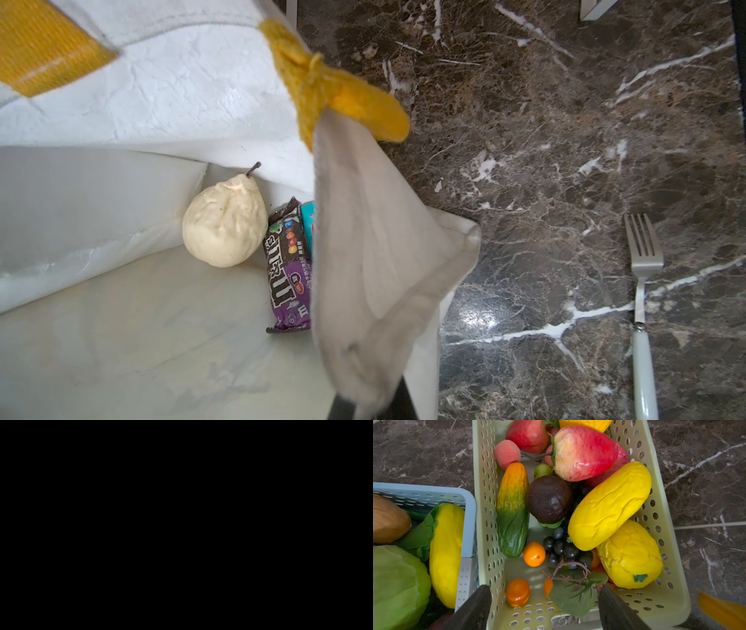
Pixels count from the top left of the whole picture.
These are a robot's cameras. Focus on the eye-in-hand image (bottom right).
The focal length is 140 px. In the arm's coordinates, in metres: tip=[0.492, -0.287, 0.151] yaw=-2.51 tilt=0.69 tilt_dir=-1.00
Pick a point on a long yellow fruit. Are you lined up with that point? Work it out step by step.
Long yellow fruit: pixel (609, 505)
Where the gripper would land if lowered straight down: (537, 568)
Offset right in the picture ≈ 0.072 m
Offset up in the picture ≈ 0.068 m
Picture right, in the arm's axes = (cos(yaw), sin(yaw)) = (cos(-2.51), sin(-2.51)) = (-0.807, -0.590)
Picture up, in the arm's axes = (-sin(yaw), cos(yaw)) = (0.590, -0.807)
Move = offset right * picture right + offset up * picture up = 0.072 * (-0.807, -0.590) + 0.068 * (0.590, -0.807) = (-0.018, -0.097) m
Goal = tip + move = (0.492, -0.287) + (-0.018, -0.097) = (0.474, -0.384) m
Length of the move = sqrt((-0.018)^2 + (-0.097)^2) = 0.099 m
Lined up (within 0.02 m)? 0.099 >= 0.02, so no
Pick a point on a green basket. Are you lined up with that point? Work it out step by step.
Green basket: pixel (478, 476)
Where the gripper would land if lowered straight down: (537, 568)
Offset right in the picture ≈ -0.067 m
Offset up in the picture ≈ 0.098 m
Picture right, in the arm's axes = (cos(yaw), sin(yaw)) = (cos(-2.51), sin(-2.51)) = (-0.807, -0.590)
Picture up, in the arm's axes = (-sin(yaw), cos(yaw)) = (0.590, -0.807)
Move = offset right * picture right + offset up * picture up = -0.067 * (-0.807, -0.590) + 0.098 * (0.590, -0.807) = (0.112, -0.040) m
Goal = tip + move = (0.492, -0.287) + (0.112, -0.040) = (0.604, -0.327) m
Length of the move = sqrt(0.112^2 + (-0.040)^2) = 0.119 m
Lined up (within 0.02 m)? 0.119 >= 0.02, so no
